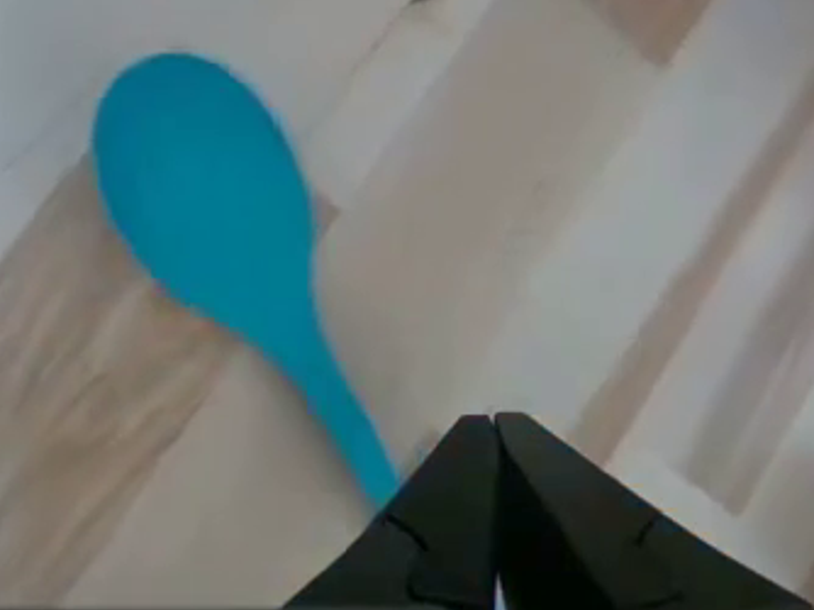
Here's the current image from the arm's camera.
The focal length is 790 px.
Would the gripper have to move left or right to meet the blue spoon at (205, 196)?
left

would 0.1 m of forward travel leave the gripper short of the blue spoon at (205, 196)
nope

